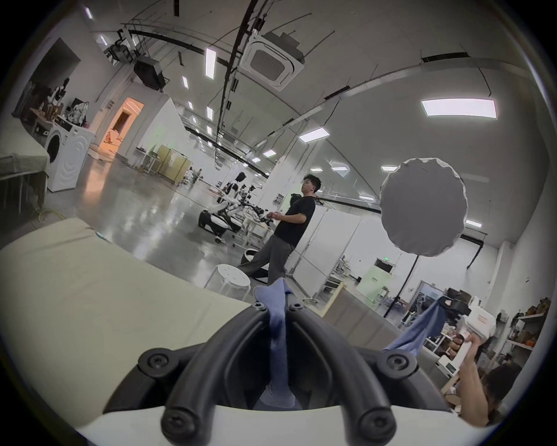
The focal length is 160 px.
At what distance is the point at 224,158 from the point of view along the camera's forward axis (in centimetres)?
733.9

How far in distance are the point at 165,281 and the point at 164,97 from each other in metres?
7.125

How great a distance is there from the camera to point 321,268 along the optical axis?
2.953 metres

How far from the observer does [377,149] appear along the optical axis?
5.115m

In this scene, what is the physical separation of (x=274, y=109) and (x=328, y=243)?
597.4 cm

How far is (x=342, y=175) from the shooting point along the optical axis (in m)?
7.965

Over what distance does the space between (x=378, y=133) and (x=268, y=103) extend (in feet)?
14.571

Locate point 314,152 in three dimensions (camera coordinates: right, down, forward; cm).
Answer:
(146.0, -285.6, 617.0)

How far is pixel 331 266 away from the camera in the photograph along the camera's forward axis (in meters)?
2.767

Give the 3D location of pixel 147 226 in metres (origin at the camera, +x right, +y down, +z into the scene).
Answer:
(-2.066, 0.052, 2.066)

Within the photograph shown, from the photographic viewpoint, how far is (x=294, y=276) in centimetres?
347.2

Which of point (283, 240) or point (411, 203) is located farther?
point (283, 240)

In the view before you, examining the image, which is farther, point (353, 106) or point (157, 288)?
point (353, 106)

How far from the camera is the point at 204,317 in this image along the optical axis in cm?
65.8

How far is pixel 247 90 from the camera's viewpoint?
17.505 feet

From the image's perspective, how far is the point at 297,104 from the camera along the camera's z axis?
16.692 feet

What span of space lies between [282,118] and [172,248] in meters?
6.614

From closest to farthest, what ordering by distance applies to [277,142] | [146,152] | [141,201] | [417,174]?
[417,174] < [141,201] < [146,152] < [277,142]

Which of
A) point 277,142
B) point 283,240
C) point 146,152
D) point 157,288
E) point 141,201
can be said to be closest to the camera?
point 157,288

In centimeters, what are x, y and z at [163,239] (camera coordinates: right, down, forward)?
(-171.1, 24.3, 206.6)

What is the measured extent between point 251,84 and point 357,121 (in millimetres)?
4236

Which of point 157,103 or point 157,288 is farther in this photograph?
point 157,103

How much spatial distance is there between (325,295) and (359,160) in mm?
5901
